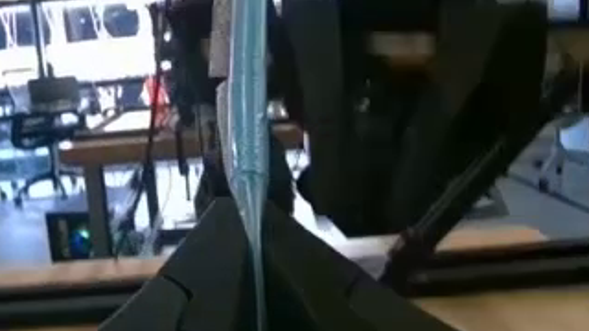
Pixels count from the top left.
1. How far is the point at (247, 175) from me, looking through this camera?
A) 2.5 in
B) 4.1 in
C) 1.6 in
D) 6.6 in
B)
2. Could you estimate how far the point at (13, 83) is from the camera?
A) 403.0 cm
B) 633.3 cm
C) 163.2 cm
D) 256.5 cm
A)
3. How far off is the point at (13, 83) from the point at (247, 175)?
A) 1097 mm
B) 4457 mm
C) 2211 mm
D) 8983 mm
B)
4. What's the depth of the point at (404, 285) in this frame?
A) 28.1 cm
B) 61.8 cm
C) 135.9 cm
B)
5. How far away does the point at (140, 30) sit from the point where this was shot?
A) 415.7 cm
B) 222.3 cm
A)
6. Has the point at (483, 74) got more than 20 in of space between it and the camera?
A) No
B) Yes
A)
